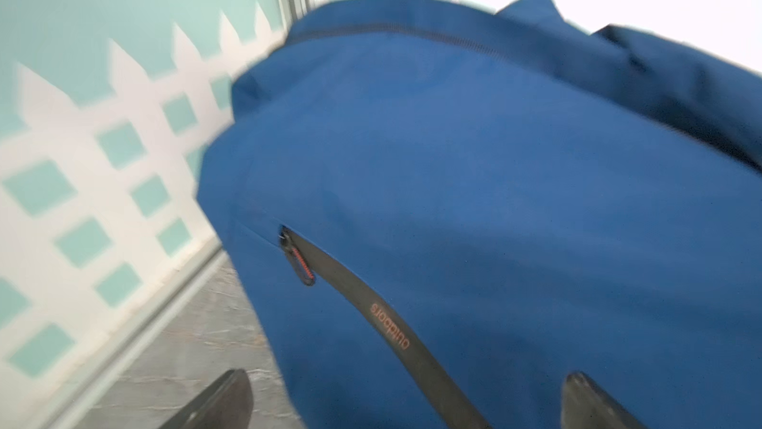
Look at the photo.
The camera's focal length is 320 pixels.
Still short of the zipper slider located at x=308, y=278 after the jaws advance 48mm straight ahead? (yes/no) yes
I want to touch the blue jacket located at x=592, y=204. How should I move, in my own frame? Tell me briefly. 81mm right, 28mm up and 62mm forward.
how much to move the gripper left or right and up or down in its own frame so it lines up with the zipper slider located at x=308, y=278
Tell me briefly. You'd move 51mm left and 21mm down.
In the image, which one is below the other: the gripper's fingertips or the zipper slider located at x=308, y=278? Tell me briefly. The gripper's fingertips appear below the zipper slider located at x=308, y=278 in the image.
